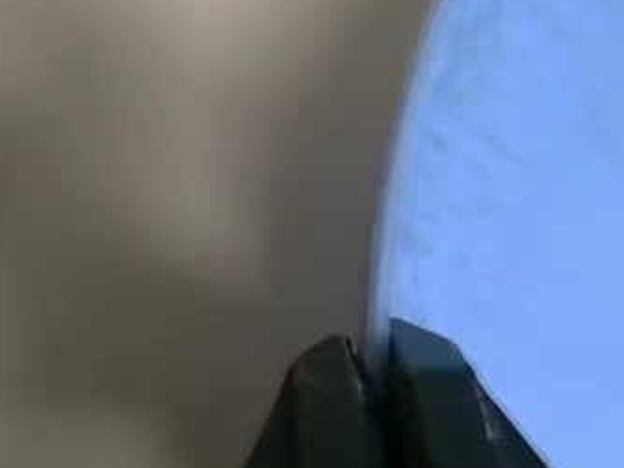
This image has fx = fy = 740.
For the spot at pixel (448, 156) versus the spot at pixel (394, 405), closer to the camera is the spot at pixel (394, 405).
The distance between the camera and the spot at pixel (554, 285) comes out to 122mm.
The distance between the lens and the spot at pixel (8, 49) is 119mm.
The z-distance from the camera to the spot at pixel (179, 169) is 128mm.
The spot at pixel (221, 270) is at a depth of 126mm.
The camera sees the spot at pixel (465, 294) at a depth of 111mm.
